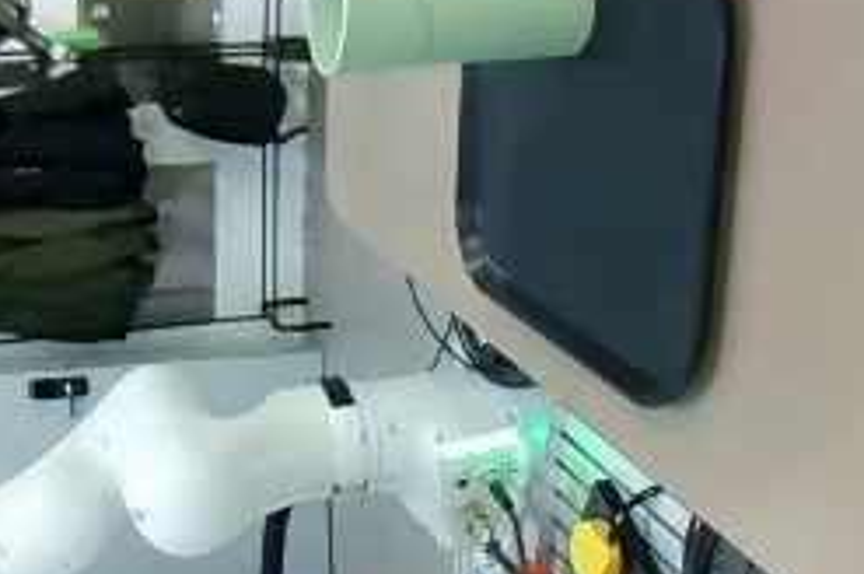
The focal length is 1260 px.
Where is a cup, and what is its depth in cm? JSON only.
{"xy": [452, 1], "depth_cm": 68.9}
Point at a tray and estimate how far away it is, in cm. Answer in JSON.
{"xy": [599, 166], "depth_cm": 74.5}
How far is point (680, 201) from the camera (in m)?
0.66
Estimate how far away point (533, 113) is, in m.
0.83
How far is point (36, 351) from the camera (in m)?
4.37
